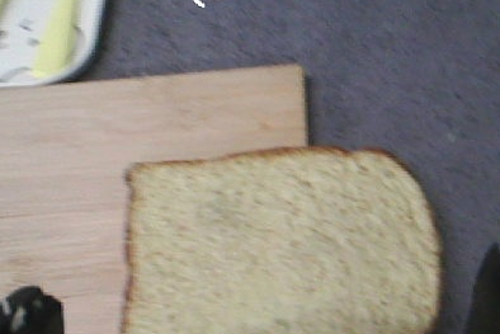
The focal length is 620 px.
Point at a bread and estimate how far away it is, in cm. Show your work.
Pixel: (283, 264)
Edge pixels: (126, 290), (439, 258)
Apparent size = √((439 - 126)² + (290 - 258)²) = 315 px
Real size ≈ 14.1 cm
Depth = focal length × real size / apparent size = 620 × 14.1 / 315 = 27.8 cm
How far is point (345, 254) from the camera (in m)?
0.28
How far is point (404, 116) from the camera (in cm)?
35.5
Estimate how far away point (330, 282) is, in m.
0.28
